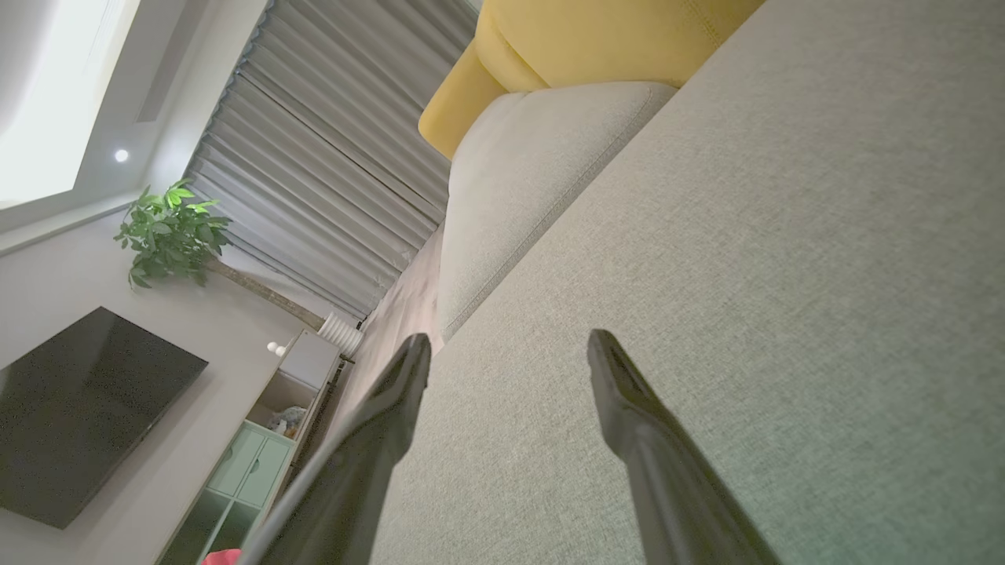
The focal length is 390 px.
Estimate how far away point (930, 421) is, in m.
0.113
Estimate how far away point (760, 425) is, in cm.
14.9
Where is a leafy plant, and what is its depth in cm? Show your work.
Position in the image: (173, 232)
Opposite edges: (170, 187), (174, 274)
Span in pixels = sqrt((174 - 170)**2 + (274 - 187)**2) = 87 px
Actual span ~ 68.1 cm
Depth = focal length * actual span / span in pixels = 390 * 68.1 / 87 = 305.3 cm
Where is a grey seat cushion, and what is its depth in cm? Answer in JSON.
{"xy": [776, 246], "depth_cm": 18.3}
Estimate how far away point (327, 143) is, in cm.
341.4
